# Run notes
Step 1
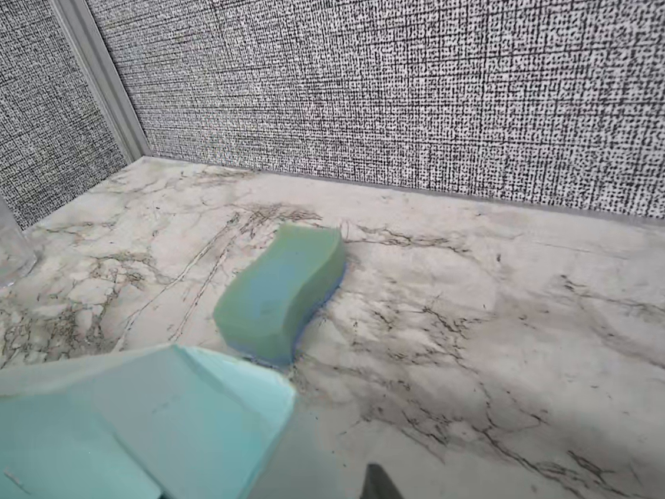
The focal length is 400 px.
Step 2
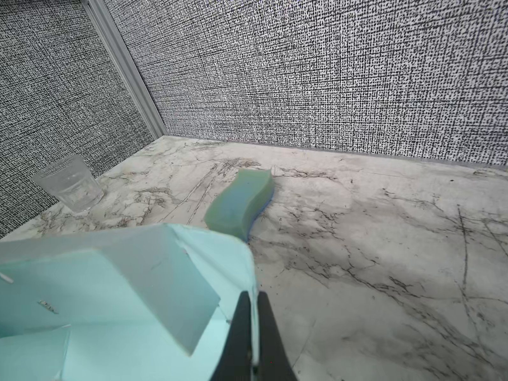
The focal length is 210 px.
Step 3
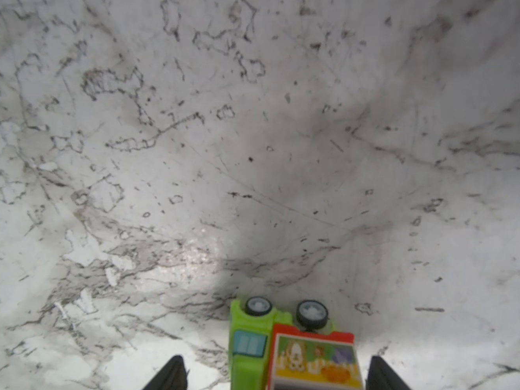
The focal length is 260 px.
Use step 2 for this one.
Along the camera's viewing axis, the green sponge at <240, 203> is 11.1 inches out.
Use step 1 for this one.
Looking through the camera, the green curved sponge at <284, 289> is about 11.0 inches away.
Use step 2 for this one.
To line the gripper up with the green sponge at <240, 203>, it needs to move 0.7 inches left.
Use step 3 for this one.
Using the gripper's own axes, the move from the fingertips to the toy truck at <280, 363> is 0.1 inches right, 0.5 inches up and 0.2 inches back.
